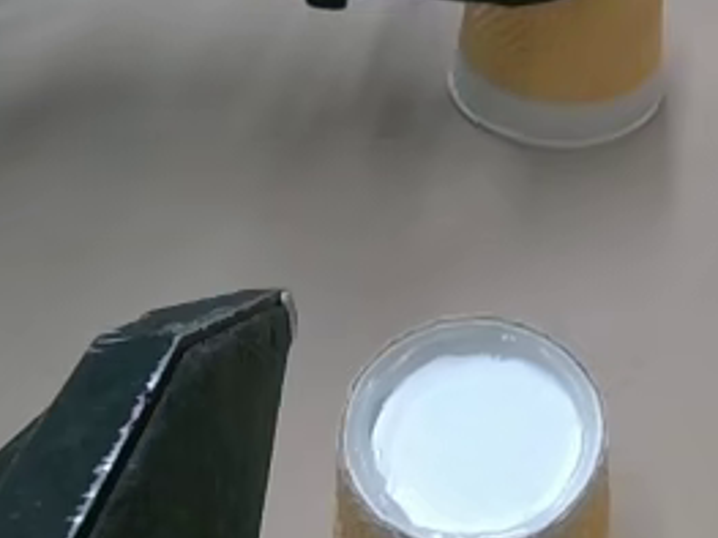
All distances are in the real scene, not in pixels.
<question>Give me the direct distance from the spot at column 165, row 211 to the spot at column 61, row 197.</question>
<answer>I get 33 mm.</answer>
<question>In terms of distance from the camera, does the spot at column 490, row 375 exceed the spot at column 599, row 225? (yes/no)</question>
<answer>No.</answer>
<question>How far away from the viewer does the spot at column 34, row 353 sit?</question>
<answer>Roughly 324 mm from the viewpoint.</answer>
<question>Give me the depth of the spot at column 50, row 219.</question>
<answer>It's roughly 354 mm from the lens.</answer>
<question>how far away is the spot at column 61, row 197 from the camera in this shot</question>
<answer>It's about 359 mm away.</answer>
<question>What's the length of the vector from the spot at column 490, row 375 to the spot at column 487, row 427?</question>
<answer>~12 mm</answer>
<question>What distance is the spot at column 487, row 427 from the camera at?</question>
<answer>About 210 mm from the camera.</answer>
<question>distance camera the spot at column 165, row 211</question>
<answer>Somewhere near 354 mm.</answer>
